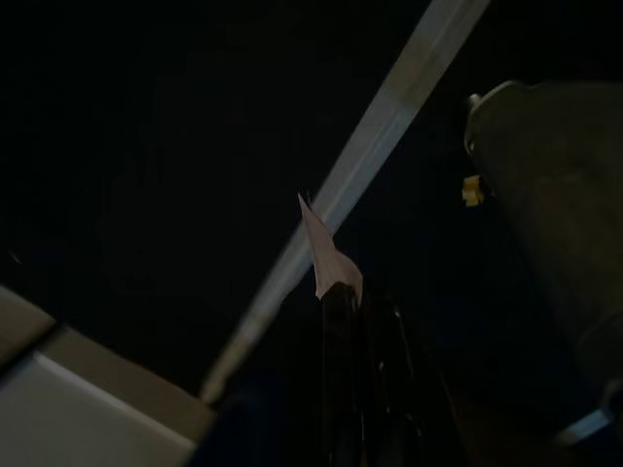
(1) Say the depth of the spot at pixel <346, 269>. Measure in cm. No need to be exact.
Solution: 11 centimeters
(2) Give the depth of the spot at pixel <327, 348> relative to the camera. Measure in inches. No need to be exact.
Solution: 3 inches
